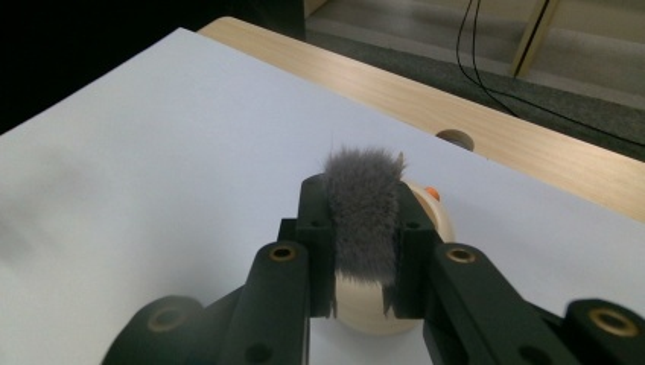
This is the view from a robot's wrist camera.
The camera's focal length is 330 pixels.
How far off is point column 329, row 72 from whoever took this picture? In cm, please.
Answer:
53.2 cm
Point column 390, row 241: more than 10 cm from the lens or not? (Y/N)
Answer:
N
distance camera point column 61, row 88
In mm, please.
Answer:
816 mm
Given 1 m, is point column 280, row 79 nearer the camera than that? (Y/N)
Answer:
Y
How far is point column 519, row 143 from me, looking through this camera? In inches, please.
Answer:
16.0 in
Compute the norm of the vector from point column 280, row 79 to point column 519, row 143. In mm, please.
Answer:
337 mm
